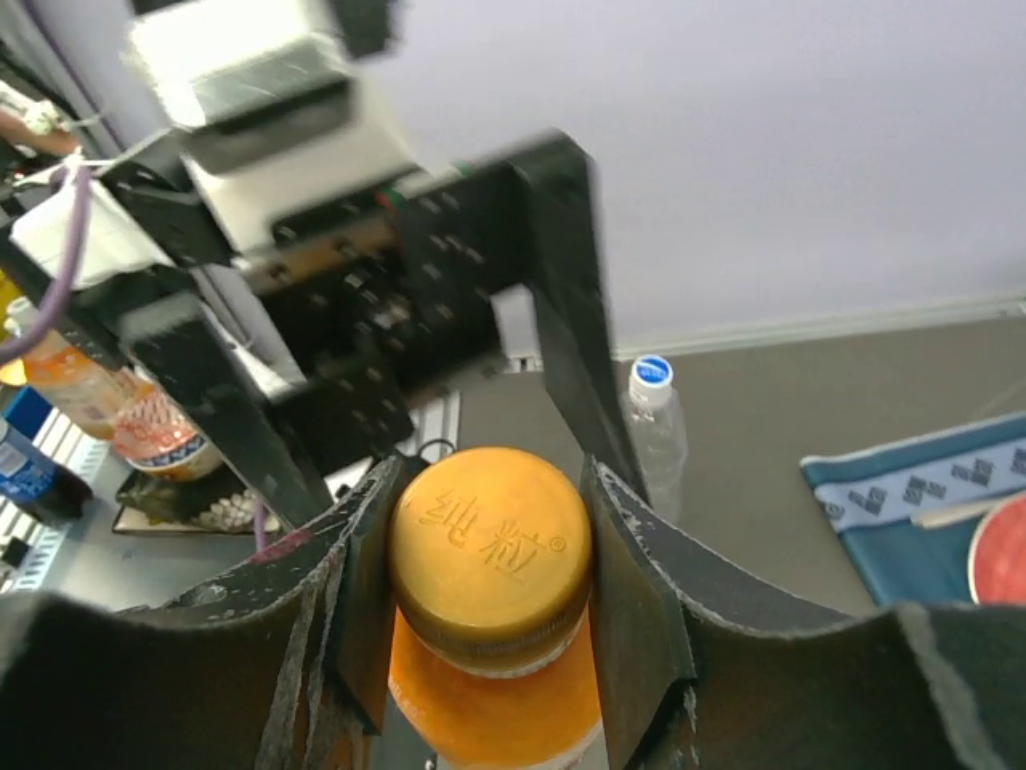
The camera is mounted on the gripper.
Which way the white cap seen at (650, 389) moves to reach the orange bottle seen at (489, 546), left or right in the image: left.
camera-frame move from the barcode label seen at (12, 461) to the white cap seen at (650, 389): 628mm right, 76mm up and 190mm back
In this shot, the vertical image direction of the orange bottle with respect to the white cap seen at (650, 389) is down.
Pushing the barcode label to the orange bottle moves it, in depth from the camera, closer
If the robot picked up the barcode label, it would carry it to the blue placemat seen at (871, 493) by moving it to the right in the frame.
